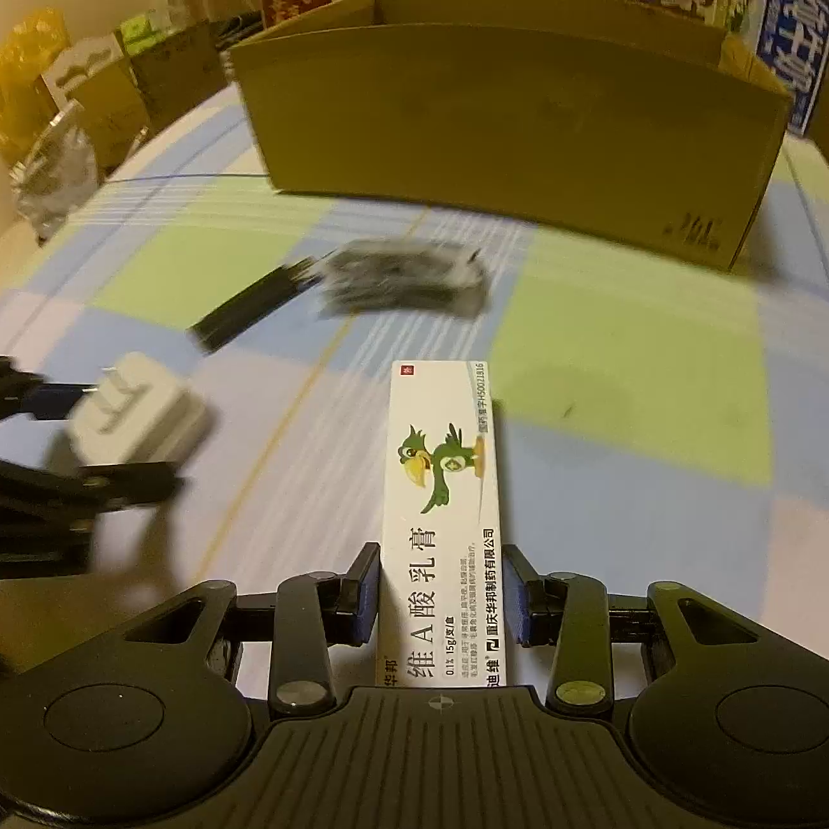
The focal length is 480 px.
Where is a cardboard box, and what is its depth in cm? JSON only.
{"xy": [439, 606], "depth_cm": 12.5}
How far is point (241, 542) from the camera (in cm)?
18.4
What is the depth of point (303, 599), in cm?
8.7
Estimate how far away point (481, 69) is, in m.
0.20
